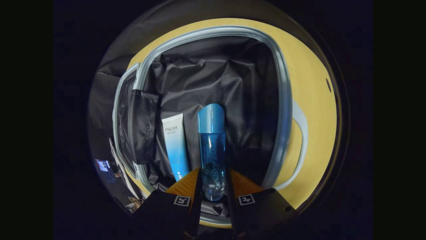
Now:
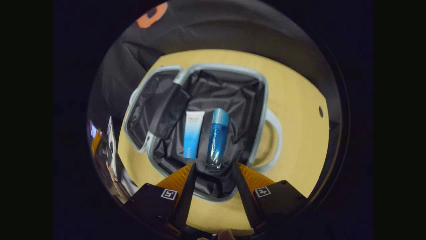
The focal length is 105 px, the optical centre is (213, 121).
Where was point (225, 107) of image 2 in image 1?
[214, 98]
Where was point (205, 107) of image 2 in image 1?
[182, 107]
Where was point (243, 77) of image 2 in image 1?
[226, 40]
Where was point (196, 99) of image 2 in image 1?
[168, 96]
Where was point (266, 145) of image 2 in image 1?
hidden
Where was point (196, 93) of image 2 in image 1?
[165, 88]
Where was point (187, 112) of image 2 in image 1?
[163, 120]
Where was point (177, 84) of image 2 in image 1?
[135, 90]
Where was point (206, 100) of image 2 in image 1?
[182, 93]
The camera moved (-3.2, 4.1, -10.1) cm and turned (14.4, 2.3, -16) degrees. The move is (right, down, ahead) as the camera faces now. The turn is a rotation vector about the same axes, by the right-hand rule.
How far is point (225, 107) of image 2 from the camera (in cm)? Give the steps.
In image 1: (214, 98)
Lens distortion: small
Corrected for the turn = (214, 98) rotated by (-14.4, -2.3, 16) degrees = (212, 125)
Disparity in y = 125 − 107 = 18 px
Pixels from centre = 125 − 121 = 4 px
Depth = (focal length × move down − pixels from centre × move ahead) ÷ disparity = (105 × 4.1 − 4 × (-10.1)) ÷ 18 = (430.5 − (-40.4)) ÷ 18 = 470.9 ÷ 18 = 26.2 cm
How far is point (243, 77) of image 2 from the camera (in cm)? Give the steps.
In image 1: (226, 40)
Lens distortion: too large to triangulate
Estimated depth ≈ 24.9 cm
